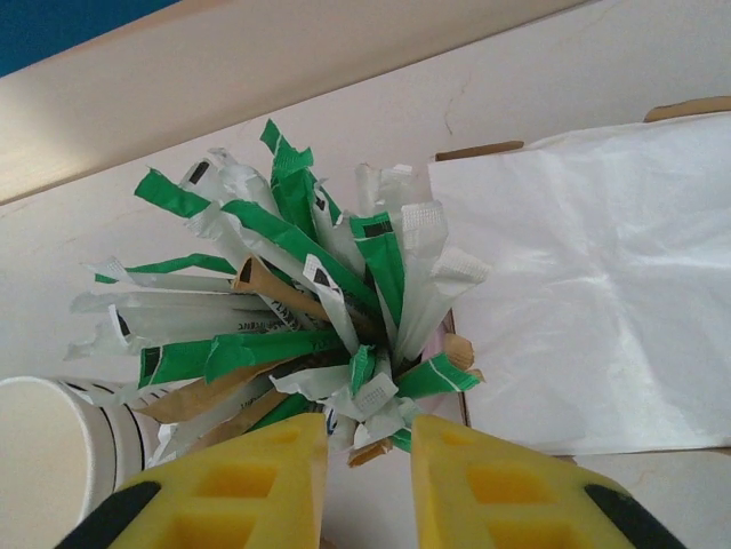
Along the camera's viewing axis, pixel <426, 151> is 39 centimeters out.
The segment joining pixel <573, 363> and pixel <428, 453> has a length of 24 centimeters.
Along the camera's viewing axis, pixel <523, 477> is 7 centimeters out.
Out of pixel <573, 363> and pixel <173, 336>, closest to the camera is pixel <173, 336>.
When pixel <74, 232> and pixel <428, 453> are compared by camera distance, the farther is pixel <74, 232>.
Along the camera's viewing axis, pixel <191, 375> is 15 centimeters out.
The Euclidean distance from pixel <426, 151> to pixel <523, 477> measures 35 centimeters.
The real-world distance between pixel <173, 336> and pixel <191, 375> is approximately 2 centimeters.
